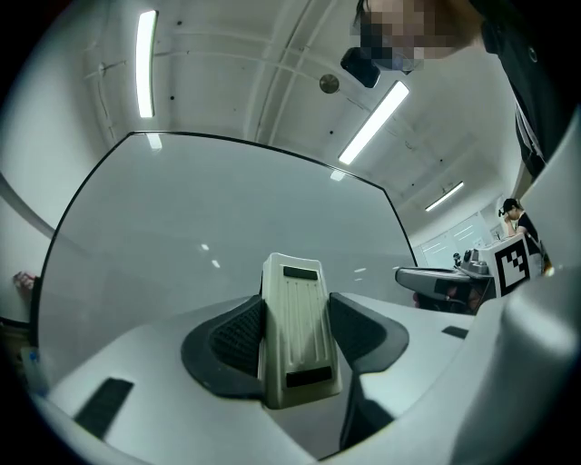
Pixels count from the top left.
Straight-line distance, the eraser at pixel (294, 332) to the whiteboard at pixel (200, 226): 28 cm.
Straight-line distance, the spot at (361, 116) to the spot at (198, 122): 259 cm.
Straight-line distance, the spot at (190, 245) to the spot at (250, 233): 13 cm.
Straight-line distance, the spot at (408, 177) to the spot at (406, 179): 7 cm.
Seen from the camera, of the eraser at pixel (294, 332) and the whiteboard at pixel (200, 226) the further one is the whiteboard.
